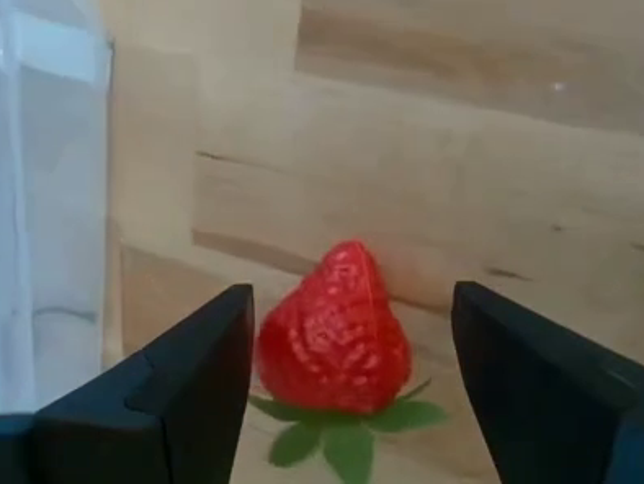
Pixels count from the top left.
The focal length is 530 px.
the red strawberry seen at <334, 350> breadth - 3cm
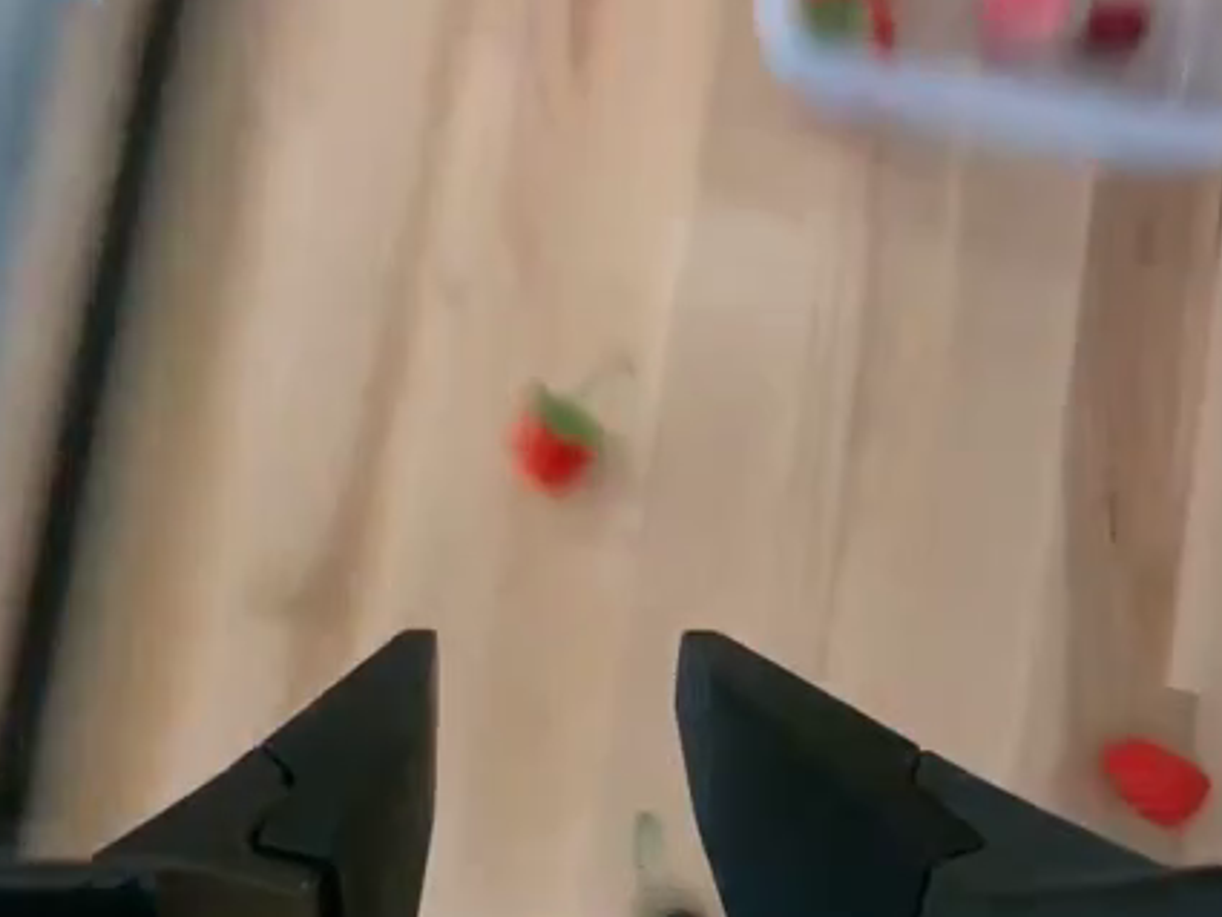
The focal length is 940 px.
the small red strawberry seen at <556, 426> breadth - 3cm
